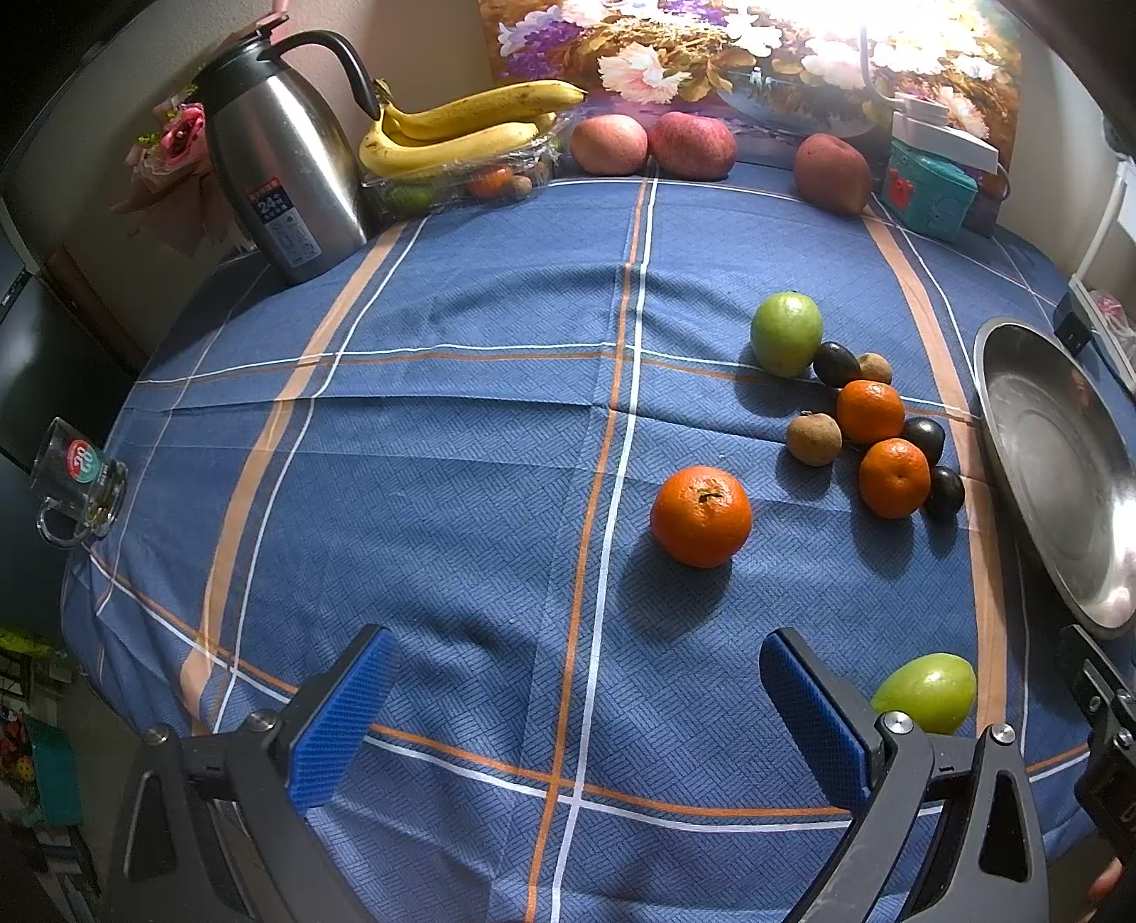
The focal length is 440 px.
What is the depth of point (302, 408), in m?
0.25
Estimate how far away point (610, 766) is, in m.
0.15
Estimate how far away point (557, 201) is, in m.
0.31
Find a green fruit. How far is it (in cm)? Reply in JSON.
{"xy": [925, 693], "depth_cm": 11.3}
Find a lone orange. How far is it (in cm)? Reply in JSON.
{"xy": [701, 517], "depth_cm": 15.5}
